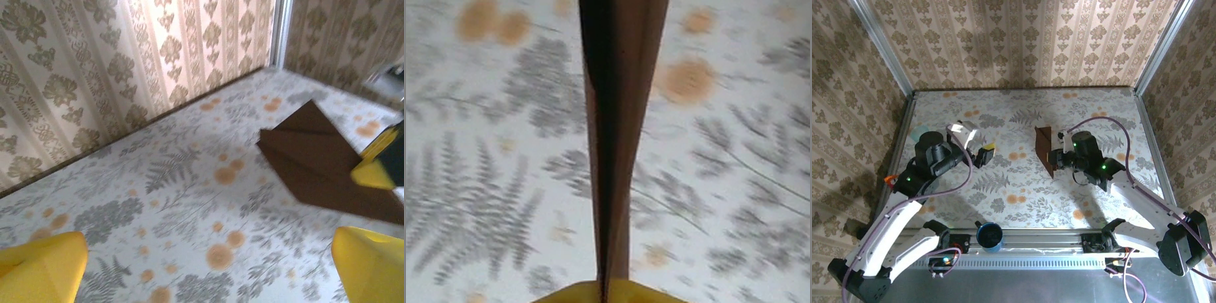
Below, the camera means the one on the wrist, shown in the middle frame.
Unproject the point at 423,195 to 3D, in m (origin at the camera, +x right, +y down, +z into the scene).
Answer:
(-0.131, 0.031, 0.368)

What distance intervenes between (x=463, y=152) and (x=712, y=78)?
0.180 meters

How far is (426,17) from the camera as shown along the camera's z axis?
426 mm

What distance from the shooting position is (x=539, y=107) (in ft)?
1.118

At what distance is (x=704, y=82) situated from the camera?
0.290m

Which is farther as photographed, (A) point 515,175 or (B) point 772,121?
(A) point 515,175

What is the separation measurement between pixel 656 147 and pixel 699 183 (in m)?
0.033

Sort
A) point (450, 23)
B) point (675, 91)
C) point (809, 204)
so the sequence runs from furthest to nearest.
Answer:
point (450, 23) → point (675, 91) → point (809, 204)

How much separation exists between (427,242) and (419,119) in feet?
0.319

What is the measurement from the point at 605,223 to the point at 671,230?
0.210 m

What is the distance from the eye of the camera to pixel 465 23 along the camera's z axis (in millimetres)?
400

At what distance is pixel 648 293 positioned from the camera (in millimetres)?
86

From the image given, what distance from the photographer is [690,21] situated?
0.305 m

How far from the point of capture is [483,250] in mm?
330

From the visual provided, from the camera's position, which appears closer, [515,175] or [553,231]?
[553,231]

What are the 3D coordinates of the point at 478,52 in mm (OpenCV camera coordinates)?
(-98, -75, 383)

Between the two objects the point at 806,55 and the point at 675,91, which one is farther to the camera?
the point at 675,91

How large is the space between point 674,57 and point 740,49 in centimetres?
3.9

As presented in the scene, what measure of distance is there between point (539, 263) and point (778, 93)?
16.6 centimetres

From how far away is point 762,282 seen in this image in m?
0.248

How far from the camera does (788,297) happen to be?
0.242 meters

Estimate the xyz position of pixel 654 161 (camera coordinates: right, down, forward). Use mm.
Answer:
(26, 6, 291)

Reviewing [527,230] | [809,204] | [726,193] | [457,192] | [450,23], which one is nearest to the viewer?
[809,204]
